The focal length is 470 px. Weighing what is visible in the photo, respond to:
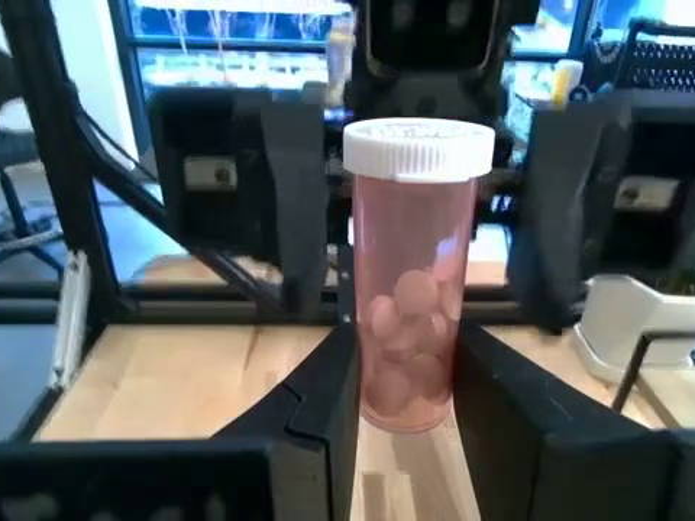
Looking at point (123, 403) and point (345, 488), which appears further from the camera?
point (123, 403)

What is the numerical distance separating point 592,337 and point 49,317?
2.223 ft

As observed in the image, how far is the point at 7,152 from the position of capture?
2043 millimetres

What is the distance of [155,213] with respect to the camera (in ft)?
1.746

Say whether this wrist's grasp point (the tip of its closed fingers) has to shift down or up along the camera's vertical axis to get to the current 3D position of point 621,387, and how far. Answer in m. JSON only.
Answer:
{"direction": "down", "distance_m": 0.082}

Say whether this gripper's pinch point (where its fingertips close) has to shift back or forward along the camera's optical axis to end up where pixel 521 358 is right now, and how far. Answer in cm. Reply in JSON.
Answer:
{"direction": "back", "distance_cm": 2.6}

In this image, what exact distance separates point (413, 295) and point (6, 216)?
294.3 centimetres

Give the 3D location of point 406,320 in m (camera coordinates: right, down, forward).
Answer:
(0.011, 0.012, 0.091)

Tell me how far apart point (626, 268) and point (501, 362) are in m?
0.093

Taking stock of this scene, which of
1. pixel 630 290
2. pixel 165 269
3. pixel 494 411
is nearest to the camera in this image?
pixel 494 411

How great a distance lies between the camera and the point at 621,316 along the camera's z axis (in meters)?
0.497

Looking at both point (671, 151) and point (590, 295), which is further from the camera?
point (590, 295)

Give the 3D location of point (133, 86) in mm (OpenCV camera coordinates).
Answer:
(-1506, -1232, 3337)

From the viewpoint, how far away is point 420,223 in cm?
8.4

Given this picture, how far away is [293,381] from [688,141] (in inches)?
5.67

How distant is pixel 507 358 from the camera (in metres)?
0.084

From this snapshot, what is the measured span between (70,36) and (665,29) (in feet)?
10.718

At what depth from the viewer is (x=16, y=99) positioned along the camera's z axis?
220.7cm

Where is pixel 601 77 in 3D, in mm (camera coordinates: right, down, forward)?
(1163, -839, 2092)

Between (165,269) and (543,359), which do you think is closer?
(543,359)

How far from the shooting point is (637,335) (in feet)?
1.597

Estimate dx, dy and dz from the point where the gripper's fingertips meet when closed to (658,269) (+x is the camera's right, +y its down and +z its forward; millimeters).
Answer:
(81, -15, 30)

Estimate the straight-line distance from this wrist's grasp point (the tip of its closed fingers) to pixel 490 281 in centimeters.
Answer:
63.6

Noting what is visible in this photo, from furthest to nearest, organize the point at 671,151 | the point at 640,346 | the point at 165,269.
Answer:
the point at 165,269 > the point at 640,346 > the point at 671,151

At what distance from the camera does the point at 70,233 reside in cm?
53.7

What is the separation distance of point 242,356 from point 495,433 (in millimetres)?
518

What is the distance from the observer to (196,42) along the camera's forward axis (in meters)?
3.243
